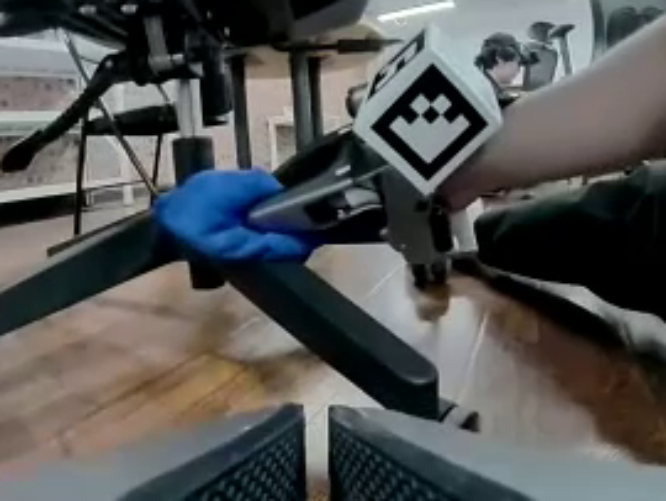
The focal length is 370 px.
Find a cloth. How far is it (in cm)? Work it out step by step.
Position in the image: (205, 208)
Endpoints: (234, 171), (234, 260)
Size in the image = 260 - 171 = 89 px
Real size ~ 7.0 cm
Depth = focal length * real size / size in the image = 370 * 7.0 / 89 = 29.1 cm
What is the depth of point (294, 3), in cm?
41.2
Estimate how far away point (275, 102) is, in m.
4.286
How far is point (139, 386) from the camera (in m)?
0.332
